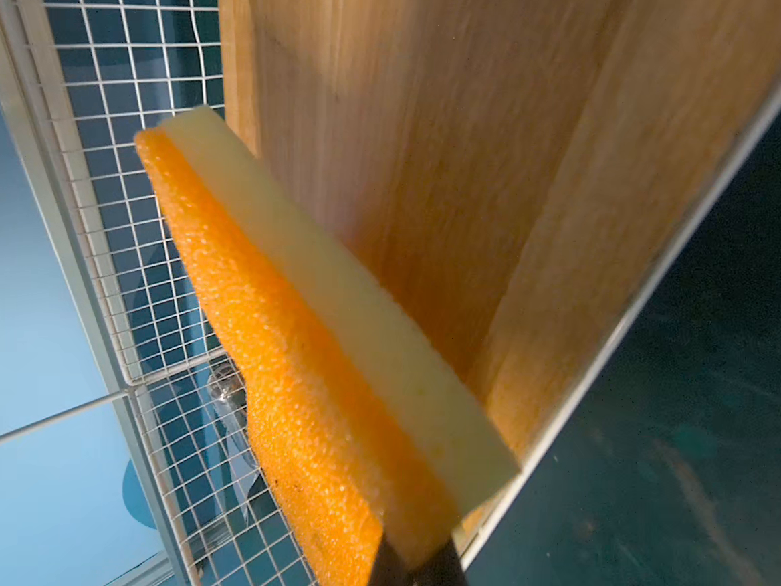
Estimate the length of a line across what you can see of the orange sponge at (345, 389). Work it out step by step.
True size ≈ 11.2 cm
Edge pixels: (194, 110), (433, 551)
Apparent size = √((433 - 194)² + (551 - 110)²) = 502 px
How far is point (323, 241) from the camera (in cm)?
10.1
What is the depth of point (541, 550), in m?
0.14
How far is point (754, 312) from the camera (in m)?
0.08
